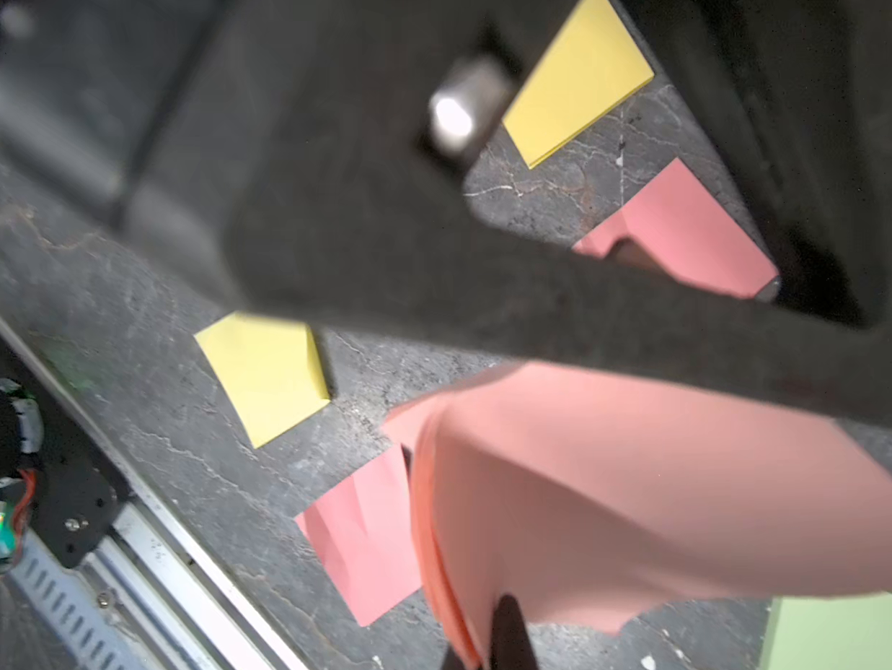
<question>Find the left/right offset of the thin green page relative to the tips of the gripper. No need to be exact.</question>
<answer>176 mm to the right</answer>
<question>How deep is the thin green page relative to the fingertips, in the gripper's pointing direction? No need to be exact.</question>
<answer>85 mm</answer>
